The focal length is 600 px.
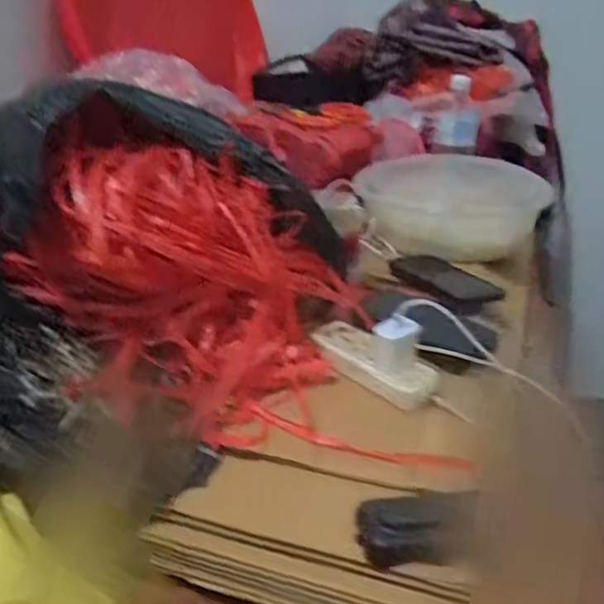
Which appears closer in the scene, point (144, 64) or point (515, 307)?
point (515, 307)

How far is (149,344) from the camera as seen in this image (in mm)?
561

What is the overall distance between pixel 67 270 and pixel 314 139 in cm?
60.8

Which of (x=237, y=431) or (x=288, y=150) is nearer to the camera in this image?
(x=237, y=431)

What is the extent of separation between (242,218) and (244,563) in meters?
0.303

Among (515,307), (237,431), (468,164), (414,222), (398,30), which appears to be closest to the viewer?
(237,431)

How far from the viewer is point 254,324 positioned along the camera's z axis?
1.944 feet

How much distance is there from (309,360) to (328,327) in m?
0.073

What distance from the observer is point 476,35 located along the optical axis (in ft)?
4.540

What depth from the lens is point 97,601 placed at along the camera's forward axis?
45.4cm

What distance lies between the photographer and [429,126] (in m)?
1.187

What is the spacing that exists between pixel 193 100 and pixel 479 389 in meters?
0.729

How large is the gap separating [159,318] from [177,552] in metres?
0.204

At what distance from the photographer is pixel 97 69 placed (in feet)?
3.781

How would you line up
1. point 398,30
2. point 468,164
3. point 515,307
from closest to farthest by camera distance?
point 515,307 < point 468,164 < point 398,30

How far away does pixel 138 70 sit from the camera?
43.42 inches

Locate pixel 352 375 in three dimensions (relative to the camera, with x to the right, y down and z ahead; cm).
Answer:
(5.1, 7.4, 61.5)

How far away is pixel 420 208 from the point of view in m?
0.862

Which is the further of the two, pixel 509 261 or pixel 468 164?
pixel 468 164

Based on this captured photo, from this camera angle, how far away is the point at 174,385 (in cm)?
56.1

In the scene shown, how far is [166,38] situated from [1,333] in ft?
3.930

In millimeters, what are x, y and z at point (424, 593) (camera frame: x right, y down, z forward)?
(86, 204, 423)

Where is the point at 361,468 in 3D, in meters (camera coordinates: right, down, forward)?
(0.049, 0.138, 0.501)
